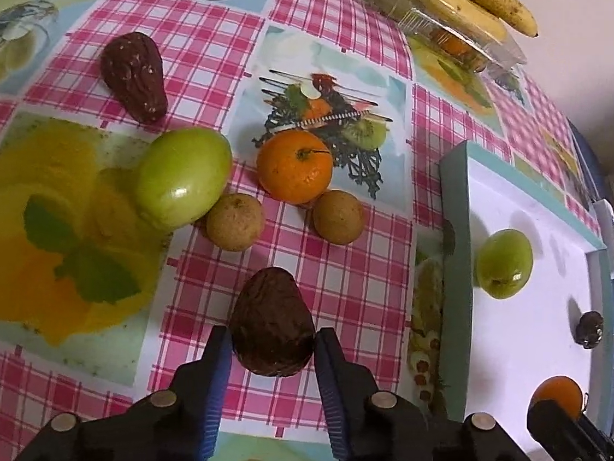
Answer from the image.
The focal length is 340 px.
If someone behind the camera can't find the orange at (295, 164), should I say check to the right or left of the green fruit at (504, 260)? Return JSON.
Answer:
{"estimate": "left"}
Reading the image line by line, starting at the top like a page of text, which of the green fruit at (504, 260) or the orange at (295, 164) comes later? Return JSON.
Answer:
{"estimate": "the green fruit"}
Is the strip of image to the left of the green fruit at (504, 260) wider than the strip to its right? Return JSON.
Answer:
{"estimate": "yes"}
